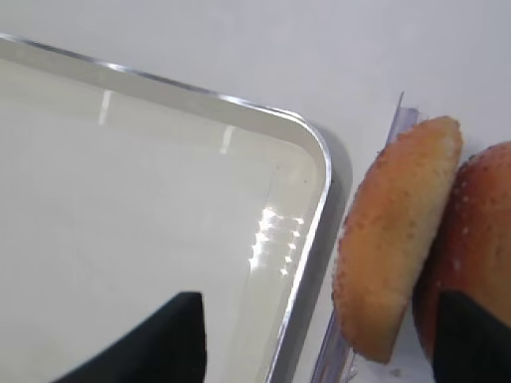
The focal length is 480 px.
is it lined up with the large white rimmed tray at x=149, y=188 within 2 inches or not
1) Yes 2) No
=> 2)
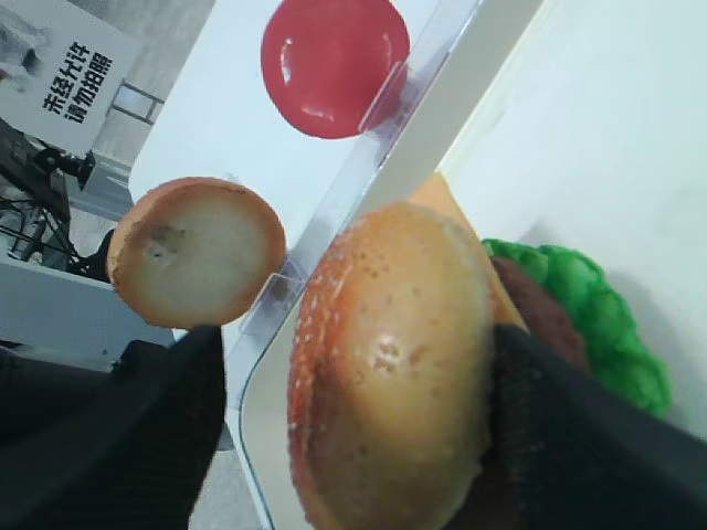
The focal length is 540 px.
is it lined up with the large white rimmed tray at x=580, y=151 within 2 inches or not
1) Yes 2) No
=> 2)
